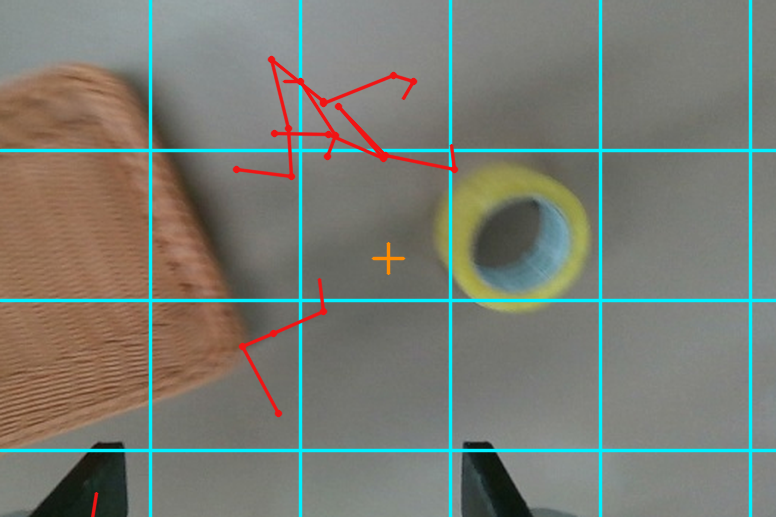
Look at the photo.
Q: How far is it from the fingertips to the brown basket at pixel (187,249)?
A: 24.8cm
